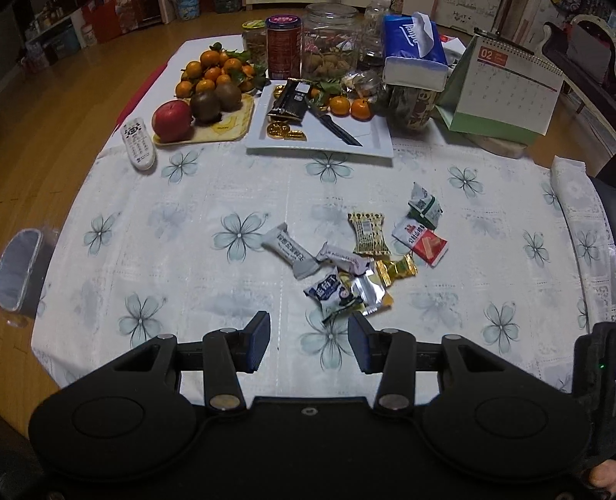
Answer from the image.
Looking at this photo, what's the depth of the tissue box @ (x=415, y=49)?

33.4 cm

I need to know: is the gold candy @ (x=395, y=269) over 15 cm from the camera? (Y/N)

Y

Would you say the fruit tray @ (x=235, y=125) is behind the red-and-white packet @ (x=419, y=240), depth-wise, from the camera's view? (Y/N)

Y

How far does the camera sit from the knife @ (x=339, y=130)?

47.4 cm

Tell me how far into the scene the grey bar @ (x=290, y=250) sits, measured from the camera.

35.5 cm

Out of the spot at (x=412, y=69) and the spot at (x=231, y=137), which is closer in?

the spot at (x=412, y=69)

What is the direct line distance between the spot at (x=138, y=212) and the desk calendar @ (x=504, y=92)?

68.4 cm

